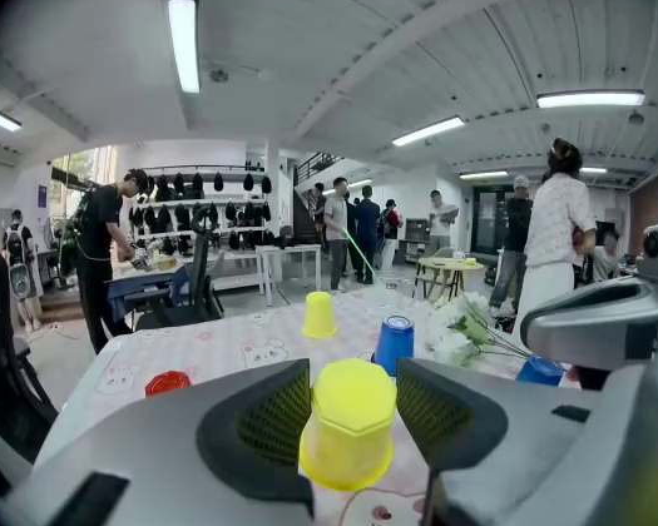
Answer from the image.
<question>What is the direct line distance between the surface at <211, 326> and the surface at <453, 306>? Round it.</question>
<answer>Best guess: 51 cm.</answer>
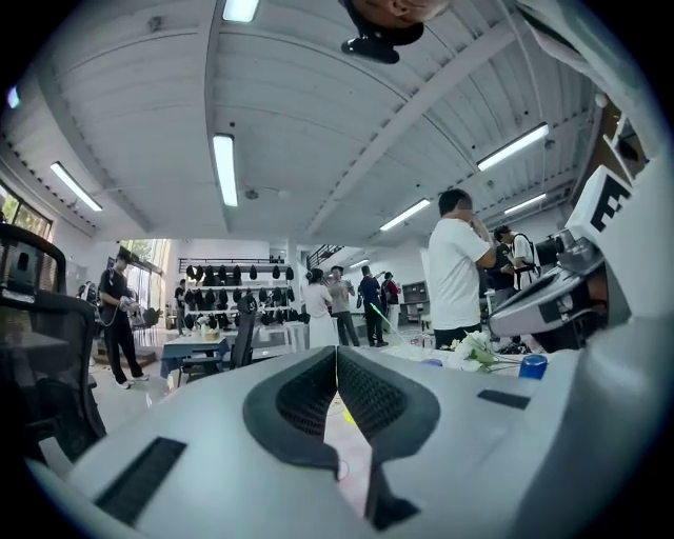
<question>What is the direct line distance between the surface at <344, 215> and the surface at <201, 342>? Round it.</question>
<answer>Best guess: 344 cm.</answer>
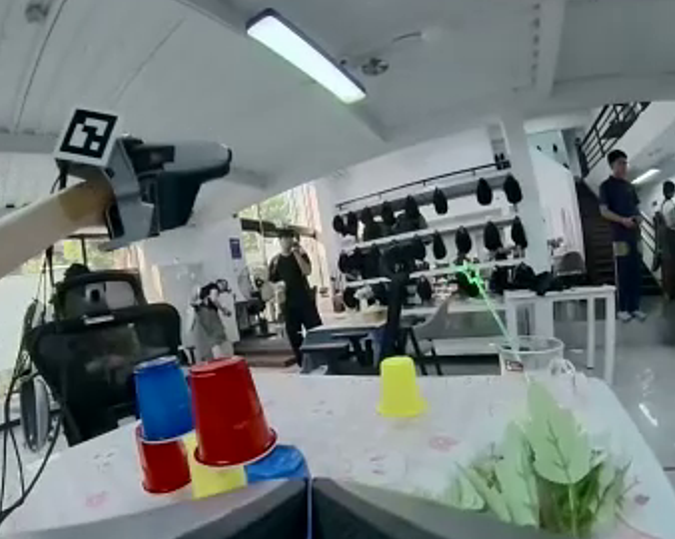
<question>What is the direct line distance between the surface at <336, 52> and the surface at <246, 172>? Round it.</question>
<answer>Best guess: 238 cm.</answer>
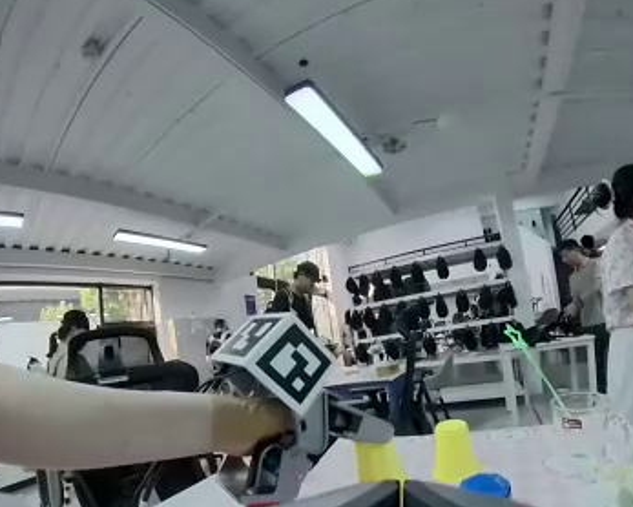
<question>What is the direct line distance between the surface at <321, 130> and the surface at <509, 316>? Round it.</question>
<answer>Best guess: 249 cm.</answer>
